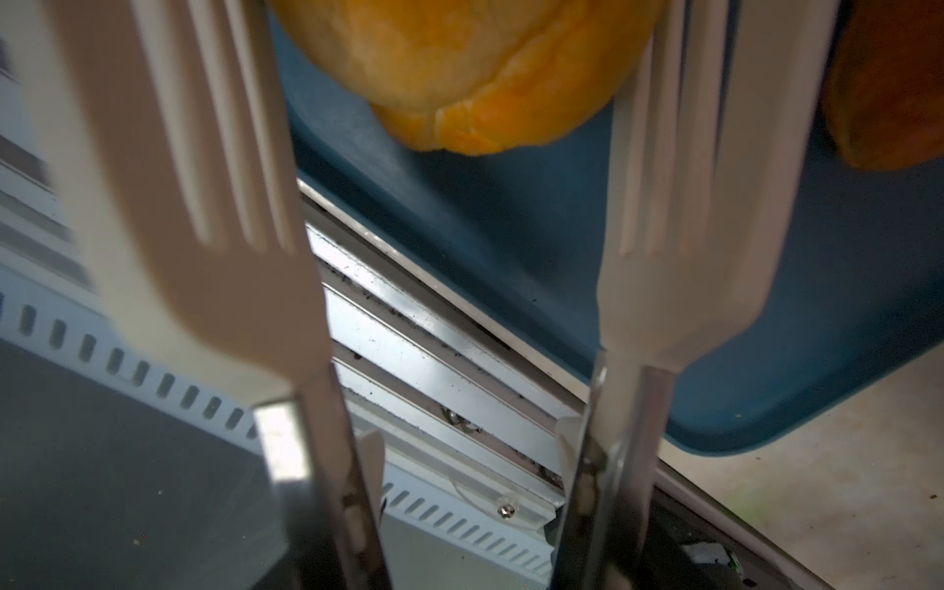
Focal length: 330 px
<question>How far would the fingers have to move in a straight line to touch the round bun at (460, 77)? Answer in a sentence.</question>
<answer>The straight-line distance between the gripper tips and the round bun at (460, 77) is 9.3 centimeters.</answer>
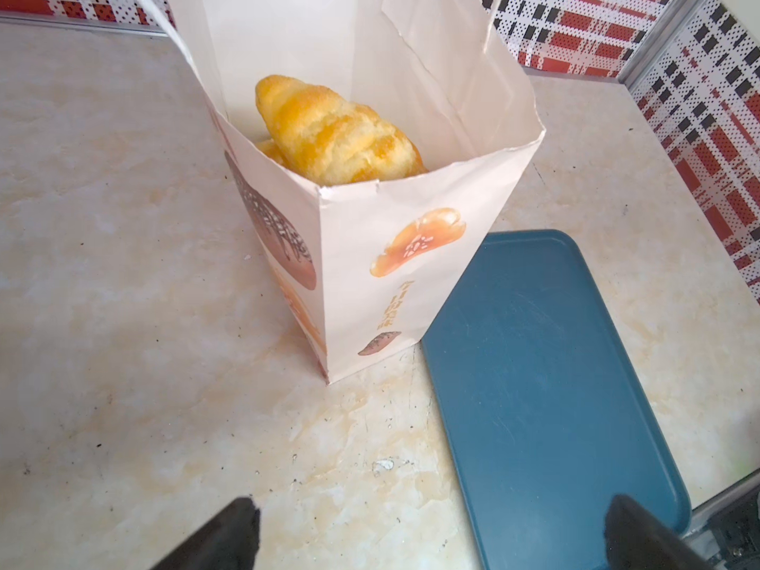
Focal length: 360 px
<question>How far would the fingers have to move in a straight line to touch the flat dark teal tray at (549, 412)? Answer in a sentence.</question>
<answer>The straight-line distance between the gripper tips and the flat dark teal tray is 34.7 centimeters.</answer>
